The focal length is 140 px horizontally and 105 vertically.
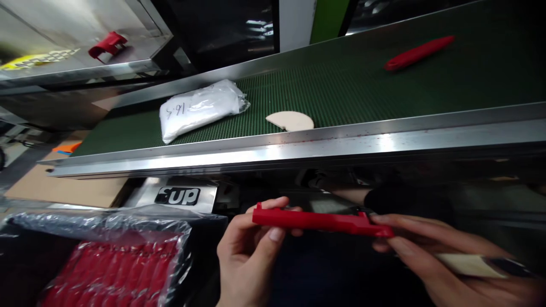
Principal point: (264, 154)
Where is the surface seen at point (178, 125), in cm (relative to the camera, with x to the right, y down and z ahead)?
(-19.5, -8.7, 30.7)

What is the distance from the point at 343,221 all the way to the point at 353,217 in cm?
1.0

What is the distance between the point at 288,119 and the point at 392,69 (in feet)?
0.716

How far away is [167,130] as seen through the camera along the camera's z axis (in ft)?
1.026

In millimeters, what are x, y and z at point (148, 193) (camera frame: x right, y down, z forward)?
(-457, 203, 533)

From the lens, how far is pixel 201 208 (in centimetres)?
48.2

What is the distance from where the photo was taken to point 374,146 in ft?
0.639

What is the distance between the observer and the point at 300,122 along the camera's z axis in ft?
0.782

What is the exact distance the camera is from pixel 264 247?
0.128 m

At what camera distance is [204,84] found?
395 millimetres

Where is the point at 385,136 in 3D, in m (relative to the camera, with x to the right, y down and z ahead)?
(0.173, -0.034, 0.195)

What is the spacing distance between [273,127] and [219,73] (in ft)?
0.964

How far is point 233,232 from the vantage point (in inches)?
5.41

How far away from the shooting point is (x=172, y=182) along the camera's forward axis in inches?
21.10

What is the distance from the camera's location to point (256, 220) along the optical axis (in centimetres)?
12.9
